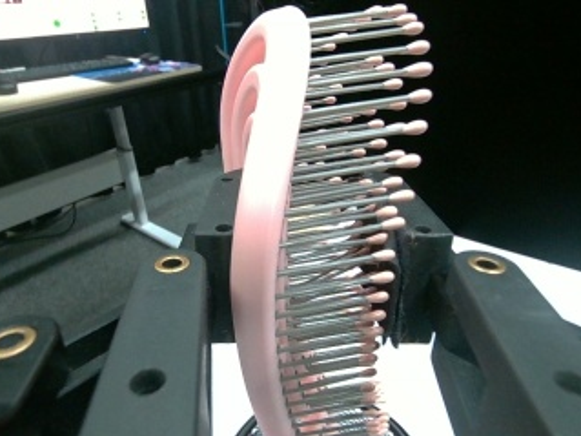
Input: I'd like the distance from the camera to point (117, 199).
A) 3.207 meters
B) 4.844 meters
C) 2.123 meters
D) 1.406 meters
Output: C) 2.123 meters
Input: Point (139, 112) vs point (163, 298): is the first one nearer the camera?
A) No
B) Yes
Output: A) No
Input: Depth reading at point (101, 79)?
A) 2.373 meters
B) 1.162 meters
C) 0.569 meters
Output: B) 1.162 meters
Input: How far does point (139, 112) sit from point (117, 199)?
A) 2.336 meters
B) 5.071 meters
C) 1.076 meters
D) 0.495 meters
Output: D) 0.495 meters
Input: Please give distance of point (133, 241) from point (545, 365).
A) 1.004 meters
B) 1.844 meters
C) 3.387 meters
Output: B) 1.844 meters
